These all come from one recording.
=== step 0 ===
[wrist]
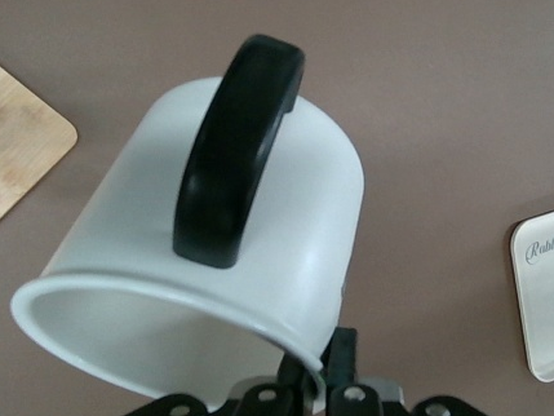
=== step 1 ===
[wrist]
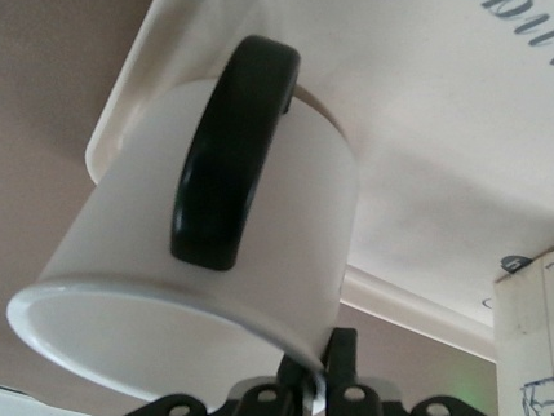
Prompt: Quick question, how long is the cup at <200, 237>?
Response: My estimate is 11.9 cm.

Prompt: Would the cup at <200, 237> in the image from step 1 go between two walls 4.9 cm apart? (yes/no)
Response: No

